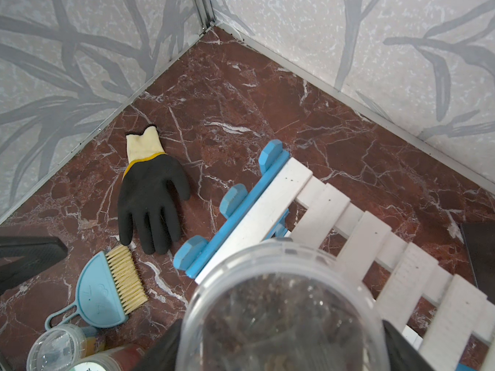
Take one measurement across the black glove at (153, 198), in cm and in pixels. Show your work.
Actual size: about 20.3 cm
Opposite edges: (147, 254), (161, 142)
Size in the image = sqrt((161 - 147)^2 + (254 - 142)^2) = 113 px
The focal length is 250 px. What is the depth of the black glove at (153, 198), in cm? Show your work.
Distance from the camera = focal length * actual size / size in the image = 250 * 20.3 / 113 = 44.9 cm
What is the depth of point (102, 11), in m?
0.471
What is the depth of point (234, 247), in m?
0.158
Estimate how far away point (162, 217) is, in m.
0.441
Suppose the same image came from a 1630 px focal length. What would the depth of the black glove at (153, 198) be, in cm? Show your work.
Distance from the camera = focal length * actual size / size in the image = 1630 * 20.3 / 113 = 292.8 cm
